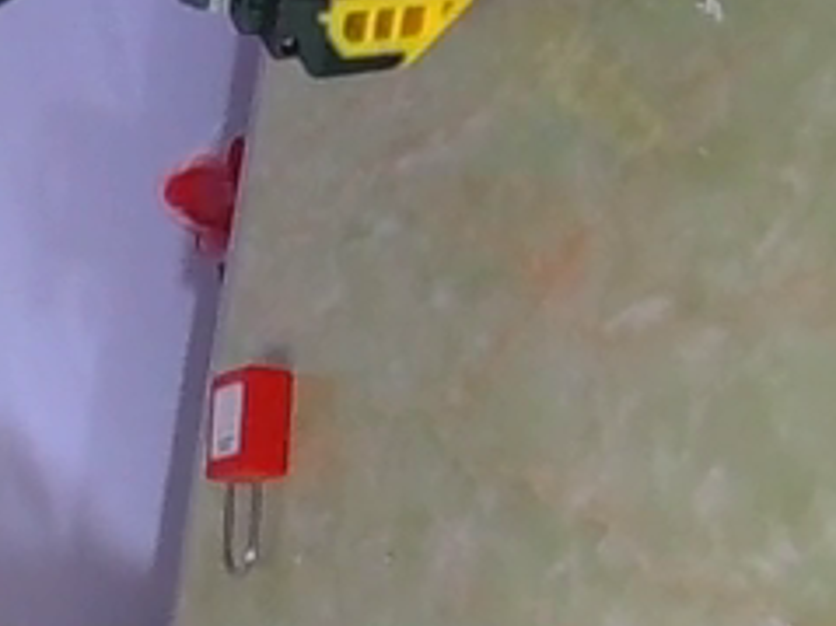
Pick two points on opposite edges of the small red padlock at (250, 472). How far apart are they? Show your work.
Physical span ≈ 8.7 cm
Opposite edges: (250, 365), (250, 568)
Span in the image = 568 − 365 = 203 px
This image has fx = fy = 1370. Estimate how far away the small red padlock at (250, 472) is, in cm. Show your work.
Distance from the camera = focal length × physical span ÷ span in the image = 1370 × 8.7 ÷ 203 = 58.7 cm
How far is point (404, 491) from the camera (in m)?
0.487
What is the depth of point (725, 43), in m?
0.375
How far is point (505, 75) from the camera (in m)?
0.463
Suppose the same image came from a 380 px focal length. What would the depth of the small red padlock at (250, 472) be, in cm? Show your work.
Distance from the camera = focal length × physical span ÷ span in the image = 380 × 8.7 ÷ 203 = 16.3 cm
